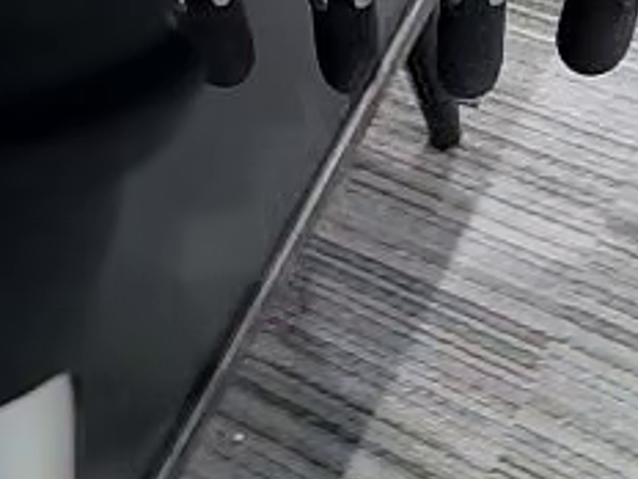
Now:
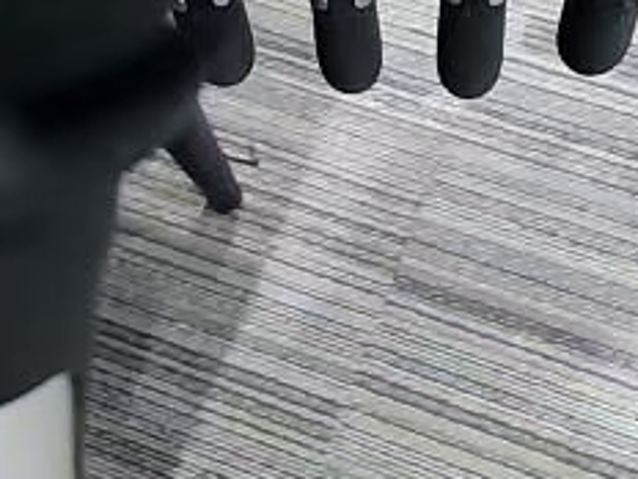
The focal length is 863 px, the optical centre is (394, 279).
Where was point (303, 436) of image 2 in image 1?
[512, 363]
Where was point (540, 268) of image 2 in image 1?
out of view
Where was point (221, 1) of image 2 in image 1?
on the gripper
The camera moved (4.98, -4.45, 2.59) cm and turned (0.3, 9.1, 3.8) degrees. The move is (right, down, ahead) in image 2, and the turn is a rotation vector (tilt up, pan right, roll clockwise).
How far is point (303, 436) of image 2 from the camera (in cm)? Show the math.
In image 1: (512, 363)
Lens distortion: small
With the camera's turn undone = (512, 363) rotated by (-0.3, -9.1, -3.8) degrees = (380, 363)
Parallax in x = 380 − 303 = 77 px
Pixels from centre = 380 − 394 = -14 px
Depth = (focal length × move right − pixels from centre × move ahead) / parallax = (863 × 4.98 − (-14) × 2.59) / 77 = (4297.74 − (-36.26)) / 77 = 4334 / 77 = 56.3 cm
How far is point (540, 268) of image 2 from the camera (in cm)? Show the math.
In image 1: out of view, so can't triangulate
Depth ≈ 59.7 cm
